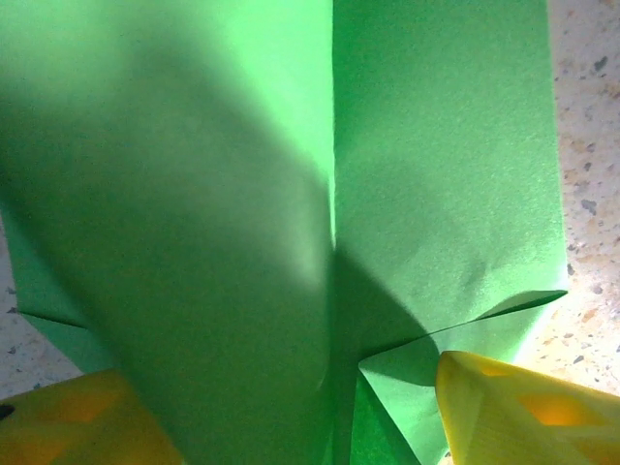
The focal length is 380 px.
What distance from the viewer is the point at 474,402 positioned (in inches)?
2.87

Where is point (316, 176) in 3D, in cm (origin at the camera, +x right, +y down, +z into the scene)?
(0.1, -1.1, 7.5)

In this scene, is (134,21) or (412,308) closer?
(134,21)

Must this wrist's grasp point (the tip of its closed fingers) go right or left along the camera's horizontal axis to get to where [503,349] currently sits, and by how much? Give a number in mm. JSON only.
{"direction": "right", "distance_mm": 45}

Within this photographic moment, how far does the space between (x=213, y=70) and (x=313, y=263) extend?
0.04 metres

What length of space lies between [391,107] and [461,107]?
13mm

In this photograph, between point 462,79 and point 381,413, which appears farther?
point 381,413

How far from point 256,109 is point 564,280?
76 mm

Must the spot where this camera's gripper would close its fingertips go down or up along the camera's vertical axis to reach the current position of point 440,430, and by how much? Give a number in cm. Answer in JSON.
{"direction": "down", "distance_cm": 1.9}

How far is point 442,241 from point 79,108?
75 mm

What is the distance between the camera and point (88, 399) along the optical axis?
72 millimetres

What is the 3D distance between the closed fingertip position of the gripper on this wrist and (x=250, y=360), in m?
0.02

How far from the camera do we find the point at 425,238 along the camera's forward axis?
0.08 m

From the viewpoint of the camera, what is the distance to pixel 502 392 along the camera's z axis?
0.07 meters

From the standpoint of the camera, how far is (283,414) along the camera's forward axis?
0.298 ft

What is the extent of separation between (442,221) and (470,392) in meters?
0.04

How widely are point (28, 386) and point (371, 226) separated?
9.2 cm

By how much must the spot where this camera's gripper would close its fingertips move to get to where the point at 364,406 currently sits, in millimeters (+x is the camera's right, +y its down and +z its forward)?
(13, 10, 2)

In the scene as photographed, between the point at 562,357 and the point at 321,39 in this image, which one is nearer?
the point at 321,39

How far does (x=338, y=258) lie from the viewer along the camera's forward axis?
82 mm

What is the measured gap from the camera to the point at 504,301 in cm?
8.5

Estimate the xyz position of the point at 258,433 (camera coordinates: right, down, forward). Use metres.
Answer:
(-0.012, 0.048, 0.089)

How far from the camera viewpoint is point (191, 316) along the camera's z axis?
81mm

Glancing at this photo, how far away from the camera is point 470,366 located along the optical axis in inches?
3.09

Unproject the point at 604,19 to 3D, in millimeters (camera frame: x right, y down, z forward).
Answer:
(53, -38, 67)
